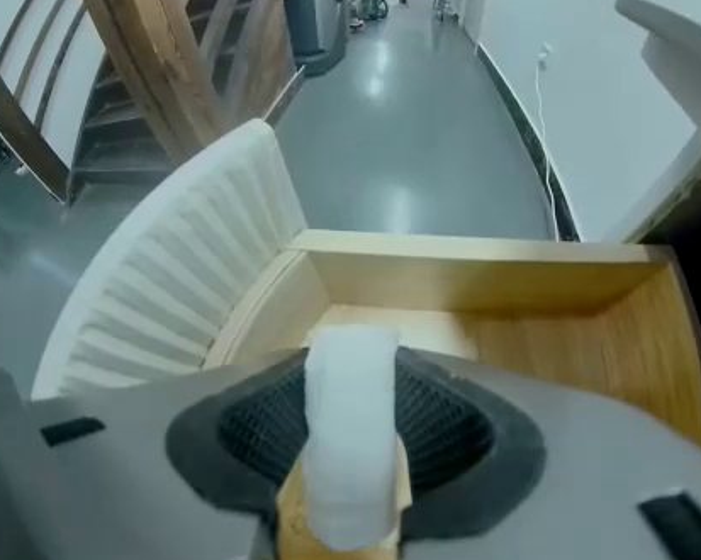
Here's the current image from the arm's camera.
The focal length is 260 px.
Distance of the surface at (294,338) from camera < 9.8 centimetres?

no

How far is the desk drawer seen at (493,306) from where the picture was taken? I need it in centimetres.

Looks like 20.1 centimetres.

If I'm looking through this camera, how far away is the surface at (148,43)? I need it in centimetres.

30.4 centimetres or so.

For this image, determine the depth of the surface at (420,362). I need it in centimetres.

9.7 centimetres or so.

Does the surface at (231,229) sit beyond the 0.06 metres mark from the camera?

yes

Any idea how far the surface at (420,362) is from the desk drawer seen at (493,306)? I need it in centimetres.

approx 13.9 centimetres

